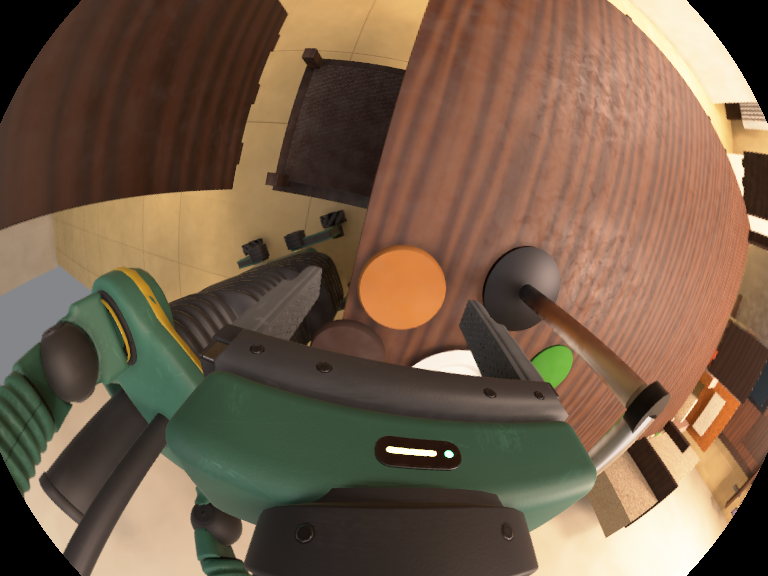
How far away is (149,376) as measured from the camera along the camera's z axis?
25.5cm

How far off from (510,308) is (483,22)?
0.595m

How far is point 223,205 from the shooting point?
45.42 inches

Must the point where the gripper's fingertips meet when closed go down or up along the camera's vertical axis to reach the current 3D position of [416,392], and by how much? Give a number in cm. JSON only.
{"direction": "down", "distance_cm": 2.1}

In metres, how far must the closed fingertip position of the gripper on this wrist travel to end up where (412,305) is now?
0.271

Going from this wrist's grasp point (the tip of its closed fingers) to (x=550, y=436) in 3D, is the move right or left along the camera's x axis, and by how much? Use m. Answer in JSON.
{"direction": "right", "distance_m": 0.039}

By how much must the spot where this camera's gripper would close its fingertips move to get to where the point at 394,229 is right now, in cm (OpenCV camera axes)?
(1.1, -10.9, 24.2)

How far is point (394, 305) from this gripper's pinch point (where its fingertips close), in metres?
0.269

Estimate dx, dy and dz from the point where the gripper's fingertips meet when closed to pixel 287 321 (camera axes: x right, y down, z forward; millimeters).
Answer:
(-56, 9, -66)

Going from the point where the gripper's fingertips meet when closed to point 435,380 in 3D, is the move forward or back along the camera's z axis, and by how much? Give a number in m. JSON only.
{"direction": "back", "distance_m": 0.115}

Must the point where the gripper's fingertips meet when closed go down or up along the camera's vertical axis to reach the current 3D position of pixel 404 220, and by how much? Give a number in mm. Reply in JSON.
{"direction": "up", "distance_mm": 124}

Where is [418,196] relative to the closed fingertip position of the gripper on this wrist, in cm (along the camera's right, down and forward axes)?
(5.2, -16.3, 22.1)

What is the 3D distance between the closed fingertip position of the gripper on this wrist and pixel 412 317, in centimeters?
28.2

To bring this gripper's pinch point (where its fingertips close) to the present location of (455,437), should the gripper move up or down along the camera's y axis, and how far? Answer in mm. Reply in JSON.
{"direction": "down", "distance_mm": 27}

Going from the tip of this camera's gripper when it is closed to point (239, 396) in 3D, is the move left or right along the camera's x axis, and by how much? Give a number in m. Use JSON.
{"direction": "left", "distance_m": 0.040}

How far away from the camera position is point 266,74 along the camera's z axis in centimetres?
89.4

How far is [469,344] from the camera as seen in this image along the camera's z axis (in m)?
0.163

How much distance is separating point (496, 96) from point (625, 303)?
609 millimetres

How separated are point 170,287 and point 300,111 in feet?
5.162

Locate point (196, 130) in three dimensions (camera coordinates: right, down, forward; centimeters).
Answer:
(-29.9, -25.1, 26.6)
